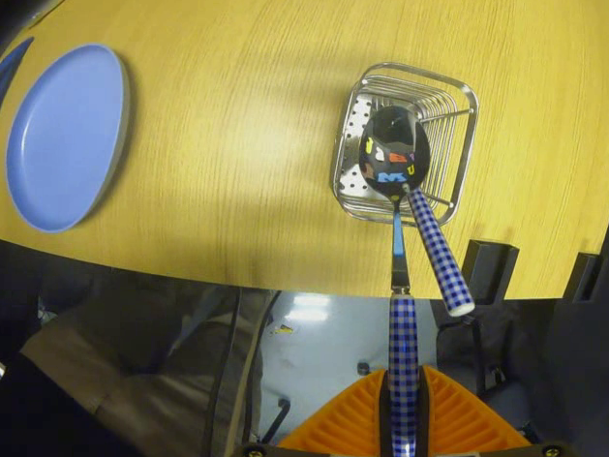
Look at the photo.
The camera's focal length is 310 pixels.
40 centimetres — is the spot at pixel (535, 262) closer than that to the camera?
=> yes
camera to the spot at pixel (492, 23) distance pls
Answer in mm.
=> The camera is 212 millimetres from the spot at pixel (492, 23).
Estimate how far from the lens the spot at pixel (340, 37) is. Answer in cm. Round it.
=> 23 centimetres, roughly.
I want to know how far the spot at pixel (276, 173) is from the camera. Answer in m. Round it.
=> It's 0.27 metres away.
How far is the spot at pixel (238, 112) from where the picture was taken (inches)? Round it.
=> 10 inches or so.
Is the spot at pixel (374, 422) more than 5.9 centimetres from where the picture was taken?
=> yes
